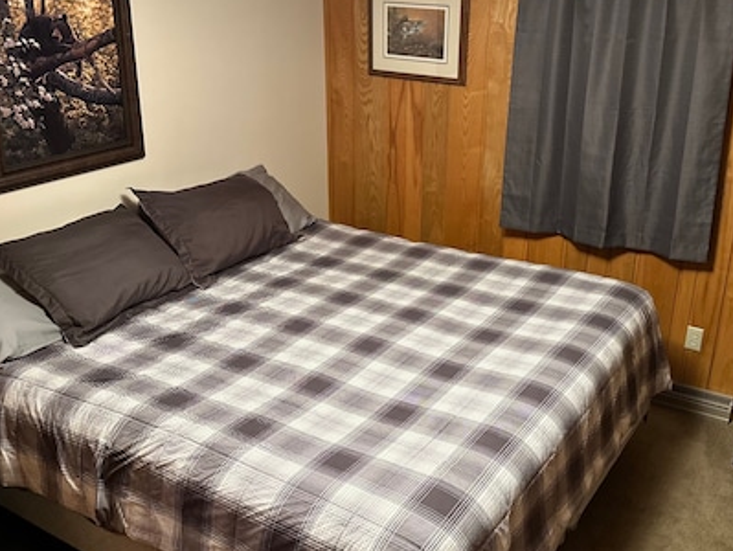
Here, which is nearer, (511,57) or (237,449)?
(237,449)

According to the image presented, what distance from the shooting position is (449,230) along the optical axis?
13.1ft

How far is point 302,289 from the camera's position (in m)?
3.05

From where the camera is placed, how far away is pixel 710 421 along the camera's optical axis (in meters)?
3.42

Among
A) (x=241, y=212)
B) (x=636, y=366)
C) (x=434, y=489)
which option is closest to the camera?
(x=434, y=489)

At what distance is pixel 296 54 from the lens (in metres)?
3.91

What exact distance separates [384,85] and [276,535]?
2.55 metres

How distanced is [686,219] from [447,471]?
5.90 ft

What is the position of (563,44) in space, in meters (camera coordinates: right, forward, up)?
(0.80, 3.32, 0.94)

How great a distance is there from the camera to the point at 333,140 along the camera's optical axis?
4.21 metres

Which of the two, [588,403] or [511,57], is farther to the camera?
[511,57]

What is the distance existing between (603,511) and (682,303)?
1035 mm

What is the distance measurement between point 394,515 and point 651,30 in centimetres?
220

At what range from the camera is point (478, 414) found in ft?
7.23

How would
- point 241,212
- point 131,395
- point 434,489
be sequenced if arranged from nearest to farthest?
point 434,489 → point 131,395 → point 241,212

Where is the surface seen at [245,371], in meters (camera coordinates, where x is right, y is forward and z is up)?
(-0.36, 2.46, -0.28)

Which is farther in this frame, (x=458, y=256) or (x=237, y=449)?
(x=458, y=256)

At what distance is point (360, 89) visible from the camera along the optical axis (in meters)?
4.03

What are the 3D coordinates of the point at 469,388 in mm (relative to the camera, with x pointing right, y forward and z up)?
(294, 2338, -321)

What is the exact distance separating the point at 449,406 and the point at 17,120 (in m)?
1.77

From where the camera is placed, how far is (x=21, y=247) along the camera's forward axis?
2.77 metres

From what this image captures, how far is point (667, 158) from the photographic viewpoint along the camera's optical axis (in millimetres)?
3206

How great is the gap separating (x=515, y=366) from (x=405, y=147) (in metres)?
1.78
